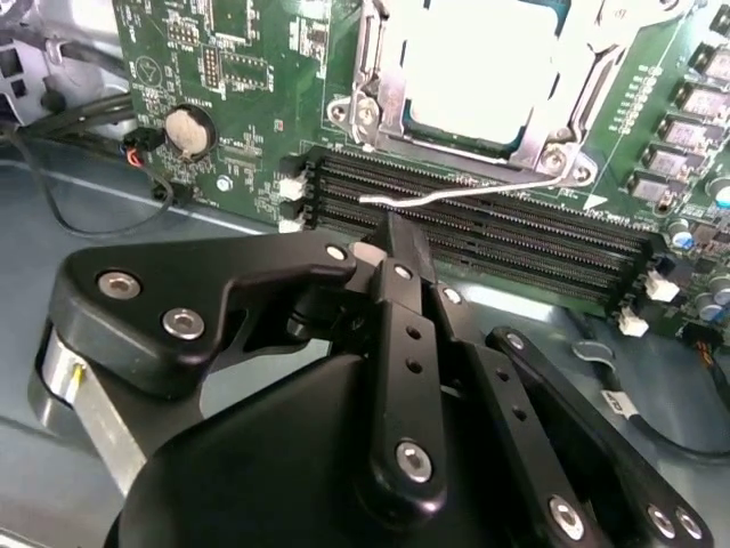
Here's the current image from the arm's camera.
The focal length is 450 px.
Q: How much distance separates the camera from the board at (x=229, y=69)? (in cm)
A: 18.0 centimeters
Q: Where along the depth axis is the socket at (x=379, y=86), counting from the camera? (in cm)
A: 16.1 centimeters
Q: Find the depth of point (x=546, y=169). (in cm)
A: 16.3 centimeters
Q: Guess how far the cpu at (x=479, y=69) is from the lens. (in cm)
A: 14.7 centimeters
Q: Camera-to-point (x=135, y=324) range? (in cm)
A: 6.9 centimeters
